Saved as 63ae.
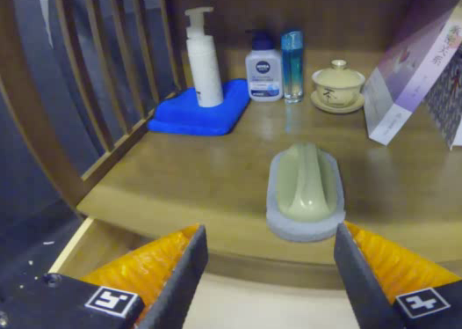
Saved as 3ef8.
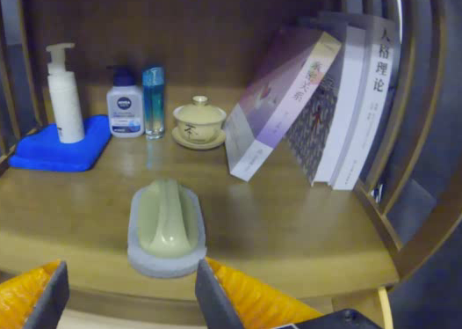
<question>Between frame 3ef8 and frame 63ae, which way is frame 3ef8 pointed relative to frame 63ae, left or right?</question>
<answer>right</answer>
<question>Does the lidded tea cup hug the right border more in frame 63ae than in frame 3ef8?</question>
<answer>yes</answer>
